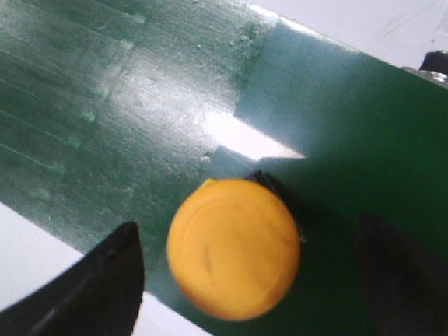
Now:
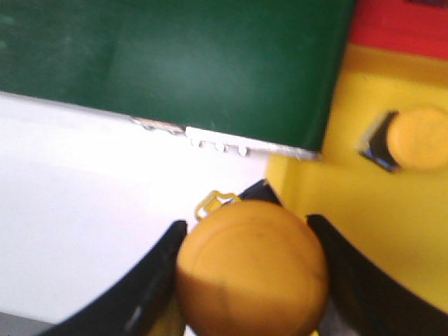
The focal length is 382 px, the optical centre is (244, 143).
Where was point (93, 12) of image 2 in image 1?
hidden
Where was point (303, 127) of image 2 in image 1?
out of view
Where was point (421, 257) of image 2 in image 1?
out of view
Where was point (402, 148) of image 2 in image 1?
out of view
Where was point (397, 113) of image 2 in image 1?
out of view
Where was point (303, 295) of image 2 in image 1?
moved
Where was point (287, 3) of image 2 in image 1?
out of view
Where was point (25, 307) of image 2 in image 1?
out of view
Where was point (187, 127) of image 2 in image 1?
out of view
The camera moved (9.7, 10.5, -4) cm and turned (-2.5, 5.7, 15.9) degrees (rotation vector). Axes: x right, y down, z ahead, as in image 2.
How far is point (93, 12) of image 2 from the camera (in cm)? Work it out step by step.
Same point in image 1: hidden, so can't triangulate
Depth ≈ 22.4 cm
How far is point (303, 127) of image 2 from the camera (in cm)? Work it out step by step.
Same point in image 1: out of view, so can't triangulate
Depth ≈ 21.6 cm
